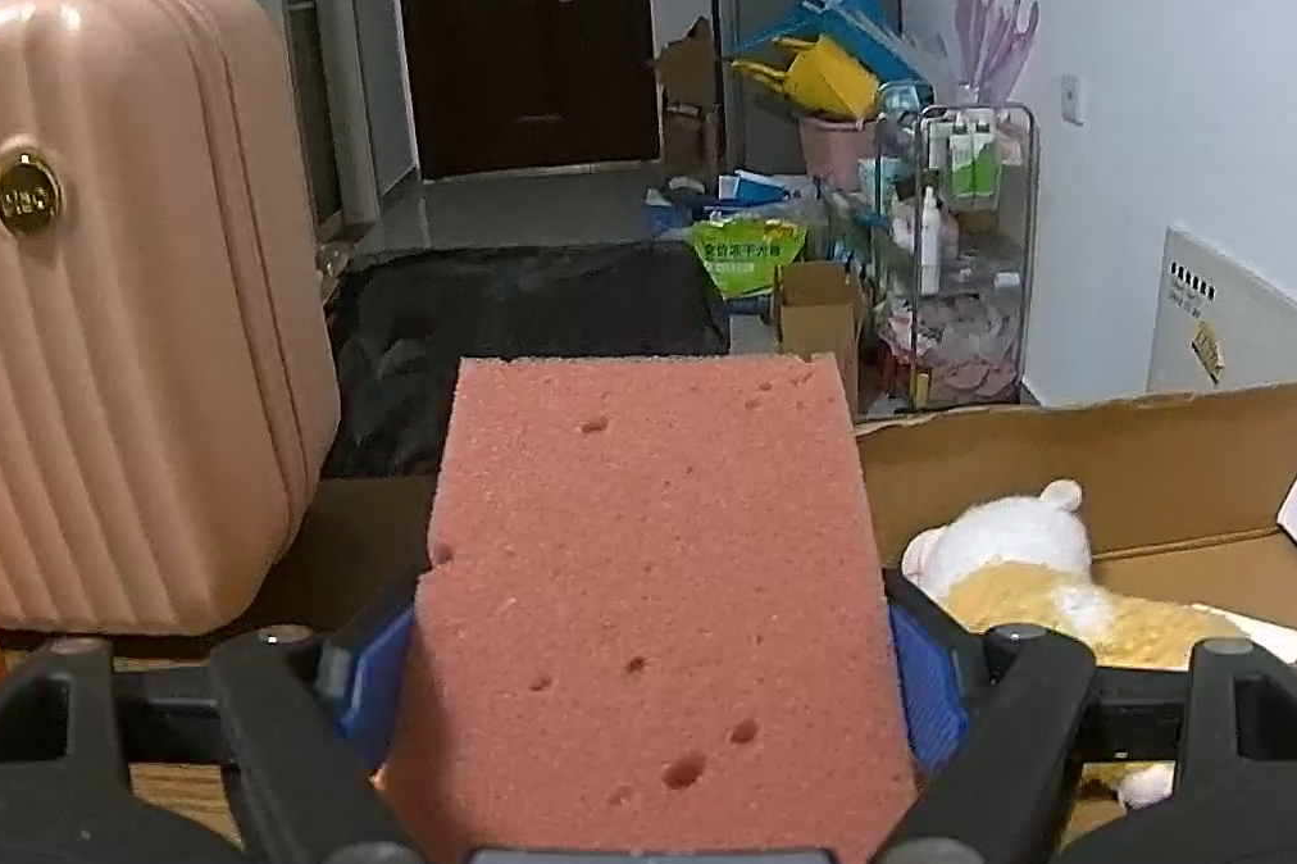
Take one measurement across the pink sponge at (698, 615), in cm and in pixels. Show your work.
Physical size ≈ 6.6 cm
Edges: (415, 610), (889, 619)
Apparent size = sqrt((889 - 415)^2 + (619 - 610)^2) = 474 px
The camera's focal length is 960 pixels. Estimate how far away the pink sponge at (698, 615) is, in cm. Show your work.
Distance = focal length * physical size / apparent size = 960 * 6.6 / 474 = 13.4 cm
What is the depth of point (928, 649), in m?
0.111
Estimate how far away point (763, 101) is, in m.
2.739
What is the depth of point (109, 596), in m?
0.298
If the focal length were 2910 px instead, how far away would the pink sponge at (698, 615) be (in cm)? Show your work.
Distance = focal length * physical size / apparent size = 2910 * 6.6 / 474 = 40.5 cm
